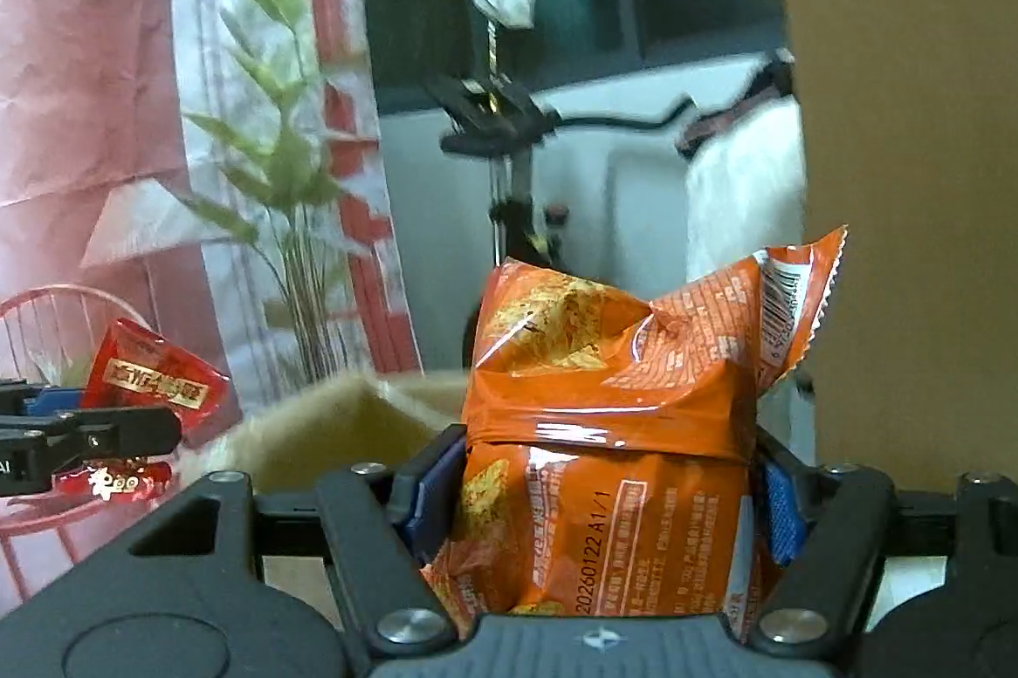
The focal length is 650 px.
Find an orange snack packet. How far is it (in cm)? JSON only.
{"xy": [608, 406], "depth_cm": 11.4}
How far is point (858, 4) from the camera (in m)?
0.512
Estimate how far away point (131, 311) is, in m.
0.882
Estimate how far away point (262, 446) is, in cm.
35.3
